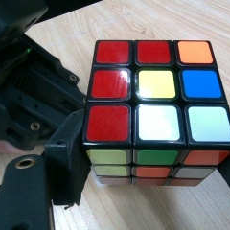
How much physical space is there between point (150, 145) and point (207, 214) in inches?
4.37

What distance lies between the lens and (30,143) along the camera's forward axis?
0.120 meters

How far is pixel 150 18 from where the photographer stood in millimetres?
323

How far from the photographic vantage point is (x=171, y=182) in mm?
101

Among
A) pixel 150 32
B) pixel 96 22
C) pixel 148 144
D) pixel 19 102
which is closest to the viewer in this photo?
pixel 148 144

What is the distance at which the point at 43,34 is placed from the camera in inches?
13.35

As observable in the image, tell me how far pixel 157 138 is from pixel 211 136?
0.060 ft

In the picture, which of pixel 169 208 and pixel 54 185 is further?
pixel 169 208

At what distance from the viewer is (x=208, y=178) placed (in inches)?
6.25

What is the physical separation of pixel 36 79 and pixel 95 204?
0.333ft

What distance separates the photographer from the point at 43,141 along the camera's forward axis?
12.4 cm

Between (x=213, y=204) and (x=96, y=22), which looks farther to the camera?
(x=96, y=22)

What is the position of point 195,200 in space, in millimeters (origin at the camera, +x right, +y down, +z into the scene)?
(60, 64, 151)

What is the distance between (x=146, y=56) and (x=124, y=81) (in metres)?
0.016

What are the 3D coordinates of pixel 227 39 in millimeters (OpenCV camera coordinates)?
(149, -100, 263)

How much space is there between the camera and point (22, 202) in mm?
52

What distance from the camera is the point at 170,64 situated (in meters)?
0.083
